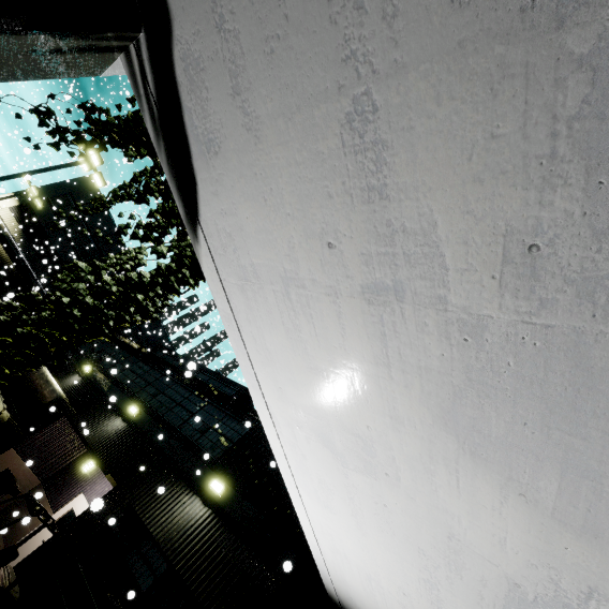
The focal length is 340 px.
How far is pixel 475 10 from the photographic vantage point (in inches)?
45.5

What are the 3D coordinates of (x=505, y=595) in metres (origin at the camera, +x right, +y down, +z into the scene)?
(1.49, 2.15, 2.55)

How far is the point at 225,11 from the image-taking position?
1801 millimetres

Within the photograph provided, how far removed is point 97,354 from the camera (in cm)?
1936

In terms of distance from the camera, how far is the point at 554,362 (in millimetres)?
1522

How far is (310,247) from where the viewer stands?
7.23ft

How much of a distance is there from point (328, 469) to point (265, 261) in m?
2.31

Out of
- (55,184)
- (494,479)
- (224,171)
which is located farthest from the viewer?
(55,184)

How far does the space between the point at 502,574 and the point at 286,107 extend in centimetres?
339

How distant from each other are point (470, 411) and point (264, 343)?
1.83 m

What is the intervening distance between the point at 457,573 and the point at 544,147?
324 cm

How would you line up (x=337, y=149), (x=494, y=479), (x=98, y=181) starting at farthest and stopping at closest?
(x=98, y=181) → (x=494, y=479) → (x=337, y=149)

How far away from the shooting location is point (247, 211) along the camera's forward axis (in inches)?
97.0

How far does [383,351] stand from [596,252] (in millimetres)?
1206

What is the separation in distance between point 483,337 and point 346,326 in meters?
0.86

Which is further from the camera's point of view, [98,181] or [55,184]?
[55,184]

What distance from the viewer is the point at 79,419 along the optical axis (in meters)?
13.7

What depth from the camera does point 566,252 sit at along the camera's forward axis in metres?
1.30

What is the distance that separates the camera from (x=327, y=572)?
5.23 m

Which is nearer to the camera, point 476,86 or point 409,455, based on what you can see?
point 476,86

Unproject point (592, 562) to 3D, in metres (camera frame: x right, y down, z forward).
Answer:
(1.57, 1.41, 1.89)

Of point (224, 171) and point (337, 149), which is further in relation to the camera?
point (224, 171)

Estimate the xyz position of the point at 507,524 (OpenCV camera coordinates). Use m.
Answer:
(1.29, 1.40, 2.19)
